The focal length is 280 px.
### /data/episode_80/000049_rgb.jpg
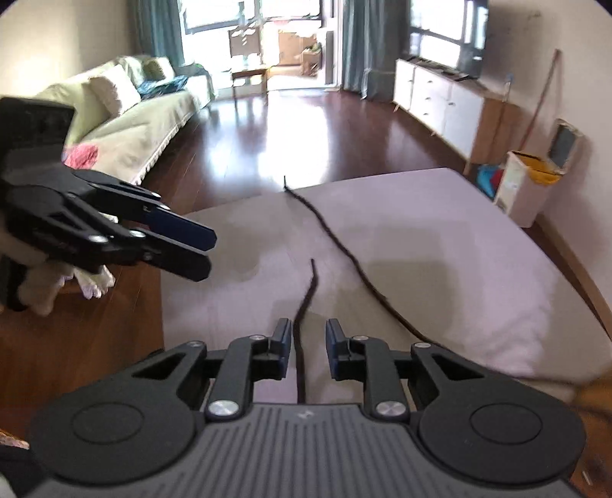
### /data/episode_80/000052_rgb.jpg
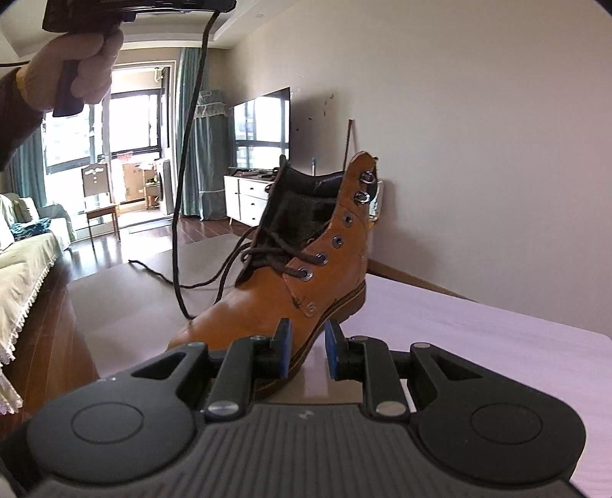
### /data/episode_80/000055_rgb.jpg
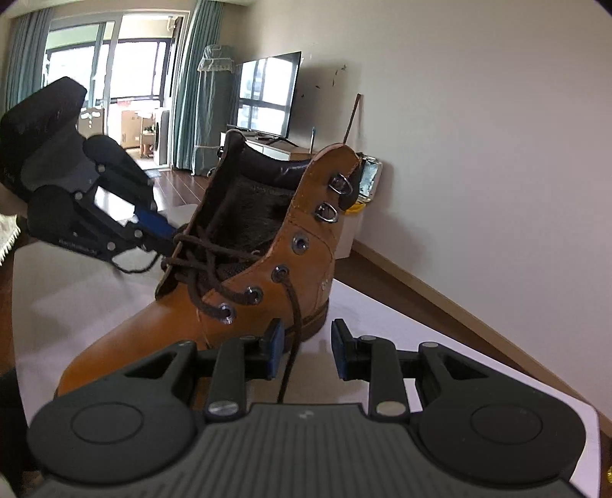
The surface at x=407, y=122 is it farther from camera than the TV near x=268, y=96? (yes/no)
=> No
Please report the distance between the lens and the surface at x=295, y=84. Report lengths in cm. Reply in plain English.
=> It's 187 cm away.
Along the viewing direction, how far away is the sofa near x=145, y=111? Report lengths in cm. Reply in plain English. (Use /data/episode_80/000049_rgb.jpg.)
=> I'd say 161 cm.
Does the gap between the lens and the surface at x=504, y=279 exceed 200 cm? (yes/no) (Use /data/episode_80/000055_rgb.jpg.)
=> No
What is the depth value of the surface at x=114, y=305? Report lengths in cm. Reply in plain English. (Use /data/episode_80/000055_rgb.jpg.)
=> It's about 27 cm away.
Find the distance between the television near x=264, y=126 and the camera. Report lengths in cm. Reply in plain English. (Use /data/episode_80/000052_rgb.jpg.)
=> Approximately 244 cm.
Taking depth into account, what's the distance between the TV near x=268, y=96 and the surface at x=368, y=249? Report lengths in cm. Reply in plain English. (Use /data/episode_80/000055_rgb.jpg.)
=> Somewhere around 161 cm.
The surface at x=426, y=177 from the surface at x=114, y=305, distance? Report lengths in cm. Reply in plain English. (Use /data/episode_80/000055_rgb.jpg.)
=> About 155 cm, straight-line.
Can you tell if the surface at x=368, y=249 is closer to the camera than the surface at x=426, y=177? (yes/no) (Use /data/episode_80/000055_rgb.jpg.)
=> No
